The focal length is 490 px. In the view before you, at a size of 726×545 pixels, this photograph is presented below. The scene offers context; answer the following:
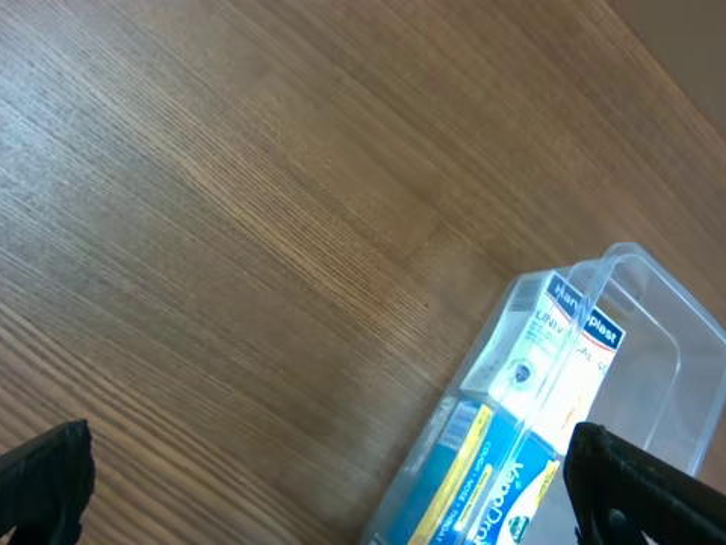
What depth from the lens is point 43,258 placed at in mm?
269

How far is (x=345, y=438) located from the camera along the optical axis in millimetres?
333

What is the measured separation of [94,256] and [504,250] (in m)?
0.296

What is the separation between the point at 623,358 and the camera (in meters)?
0.436

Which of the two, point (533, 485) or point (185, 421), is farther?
point (533, 485)

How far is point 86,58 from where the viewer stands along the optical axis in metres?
0.287

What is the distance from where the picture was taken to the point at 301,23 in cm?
34.7

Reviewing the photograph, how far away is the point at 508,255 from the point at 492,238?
0.066ft

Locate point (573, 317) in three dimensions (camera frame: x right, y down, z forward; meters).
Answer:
(0.149, 0.032, 0.357)

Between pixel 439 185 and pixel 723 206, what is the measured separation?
1.101ft

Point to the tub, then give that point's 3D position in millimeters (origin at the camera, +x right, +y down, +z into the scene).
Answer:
(672, 324), at (257, 44, 423)

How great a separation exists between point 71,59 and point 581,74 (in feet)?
1.350

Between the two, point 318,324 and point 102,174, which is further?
point 318,324

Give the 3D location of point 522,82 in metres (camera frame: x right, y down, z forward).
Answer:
(0.135, -0.161, 0.424)

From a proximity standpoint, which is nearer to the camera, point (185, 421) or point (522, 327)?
point (185, 421)

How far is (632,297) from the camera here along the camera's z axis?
1.293 ft

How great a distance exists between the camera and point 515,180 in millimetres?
411

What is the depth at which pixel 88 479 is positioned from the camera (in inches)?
3.65
